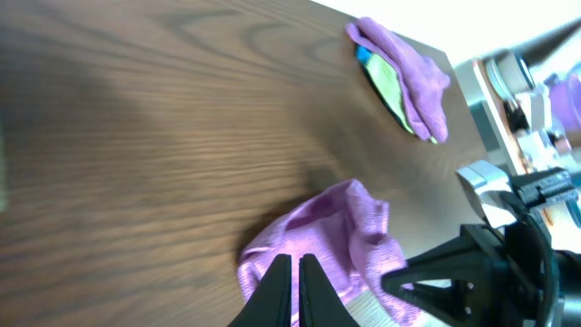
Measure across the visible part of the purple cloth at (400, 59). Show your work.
Real size: about 23.4 cm
Edge pixels: (374, 21), (446, 126)
Size in the image = sqrt((446 - 374)^2 + (126 - 21)^2) = 127 px
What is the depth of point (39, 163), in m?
0.193
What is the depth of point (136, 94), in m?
0.249
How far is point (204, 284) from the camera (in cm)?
23.9
